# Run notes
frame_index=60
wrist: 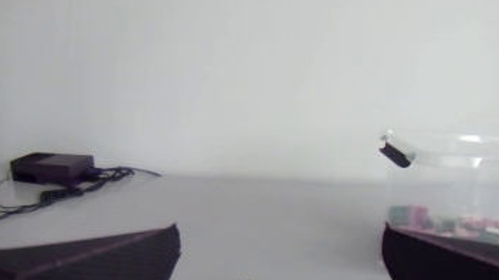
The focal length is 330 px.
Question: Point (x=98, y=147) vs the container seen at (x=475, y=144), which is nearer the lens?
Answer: the container seen at (x=475, y=144)

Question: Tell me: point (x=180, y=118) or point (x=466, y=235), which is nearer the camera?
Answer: point (x=466, y=235)

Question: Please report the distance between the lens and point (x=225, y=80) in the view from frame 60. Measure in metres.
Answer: roughly 0.783 m

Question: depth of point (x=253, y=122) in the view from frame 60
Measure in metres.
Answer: roughly 0.794 m

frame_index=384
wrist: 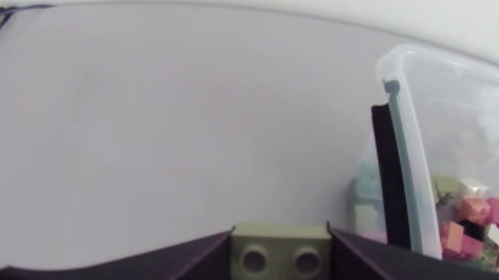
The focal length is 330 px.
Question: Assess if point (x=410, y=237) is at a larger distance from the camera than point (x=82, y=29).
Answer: nope

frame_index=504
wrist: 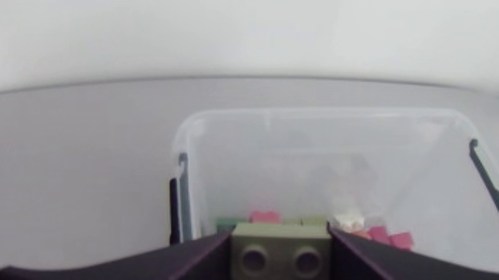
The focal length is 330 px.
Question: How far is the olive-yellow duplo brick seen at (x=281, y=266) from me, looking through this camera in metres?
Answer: roughly 0.099 m

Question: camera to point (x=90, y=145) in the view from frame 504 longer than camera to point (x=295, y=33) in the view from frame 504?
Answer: nope

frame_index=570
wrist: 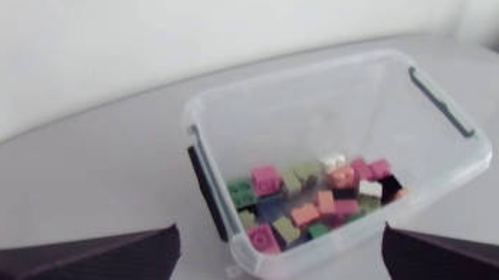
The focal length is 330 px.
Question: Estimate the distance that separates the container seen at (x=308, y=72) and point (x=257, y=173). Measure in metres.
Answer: roughly 0.141 m

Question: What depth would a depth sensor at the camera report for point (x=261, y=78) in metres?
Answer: roughly 0.342 m

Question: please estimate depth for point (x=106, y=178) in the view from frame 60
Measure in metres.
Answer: roughly 0.767 m

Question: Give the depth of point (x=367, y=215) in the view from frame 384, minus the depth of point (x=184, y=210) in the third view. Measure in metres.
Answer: 0.085 m

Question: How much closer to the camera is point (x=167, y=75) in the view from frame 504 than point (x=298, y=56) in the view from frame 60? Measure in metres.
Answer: 0.211 m

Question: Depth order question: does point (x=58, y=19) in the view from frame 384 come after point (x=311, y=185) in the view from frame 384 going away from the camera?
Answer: yep

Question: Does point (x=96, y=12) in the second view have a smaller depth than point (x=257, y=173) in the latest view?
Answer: nope

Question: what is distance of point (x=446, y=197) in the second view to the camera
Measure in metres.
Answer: roughly 0.311 m

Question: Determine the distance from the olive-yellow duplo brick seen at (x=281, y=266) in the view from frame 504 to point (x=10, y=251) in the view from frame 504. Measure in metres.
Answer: roughly 0.392 m

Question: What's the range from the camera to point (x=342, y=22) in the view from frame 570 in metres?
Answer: roughly 0.667 m

